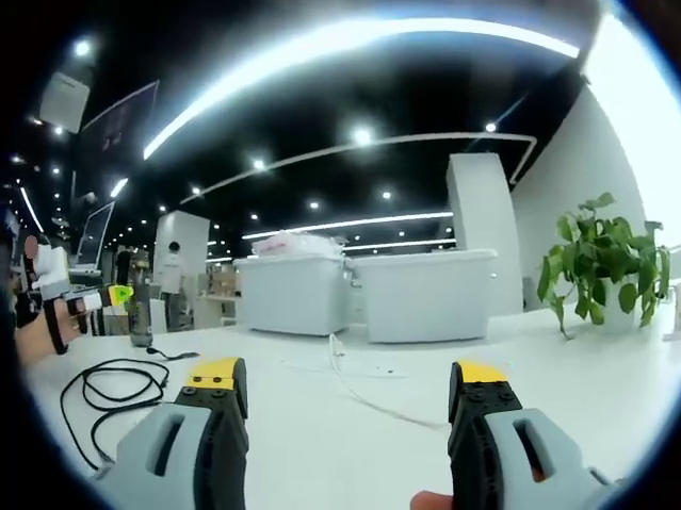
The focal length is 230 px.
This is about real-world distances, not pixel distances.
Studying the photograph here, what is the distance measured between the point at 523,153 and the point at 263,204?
206.54 inches

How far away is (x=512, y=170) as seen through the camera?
9.663ft

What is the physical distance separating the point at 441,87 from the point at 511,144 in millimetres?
1604

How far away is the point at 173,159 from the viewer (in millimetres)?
2820

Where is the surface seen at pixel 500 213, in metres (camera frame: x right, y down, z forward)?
(2.011, -0.530, 2.292)

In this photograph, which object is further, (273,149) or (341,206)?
(341,206)

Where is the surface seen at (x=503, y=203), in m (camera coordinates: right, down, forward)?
(2.086, -0.664, 2.290)

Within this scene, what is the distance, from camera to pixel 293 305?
2.422ft

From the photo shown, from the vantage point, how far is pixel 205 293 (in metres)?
3.742

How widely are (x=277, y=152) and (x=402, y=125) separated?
187.4 centimetres

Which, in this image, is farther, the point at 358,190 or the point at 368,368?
the point at 358,190

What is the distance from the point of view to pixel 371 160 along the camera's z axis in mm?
3329

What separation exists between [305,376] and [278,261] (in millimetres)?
456

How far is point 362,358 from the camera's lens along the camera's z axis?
1.561 feet

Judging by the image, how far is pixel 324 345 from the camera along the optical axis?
60.4cm

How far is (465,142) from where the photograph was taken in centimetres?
260.2

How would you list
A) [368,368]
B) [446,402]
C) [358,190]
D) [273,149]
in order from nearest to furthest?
[446,402] → [368,368] → [273,149] → [358,190]
